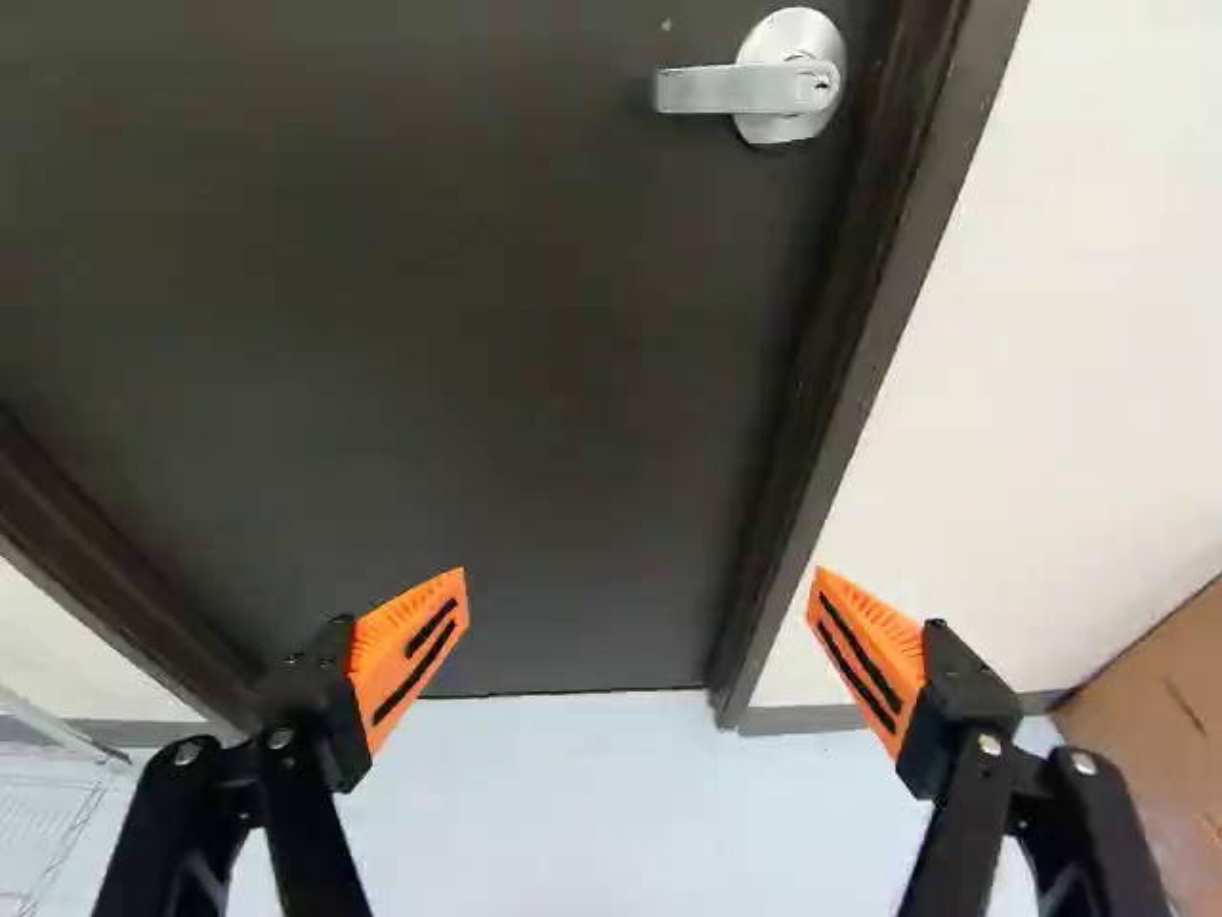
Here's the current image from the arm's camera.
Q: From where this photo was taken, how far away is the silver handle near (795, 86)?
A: That's 11.6 in.
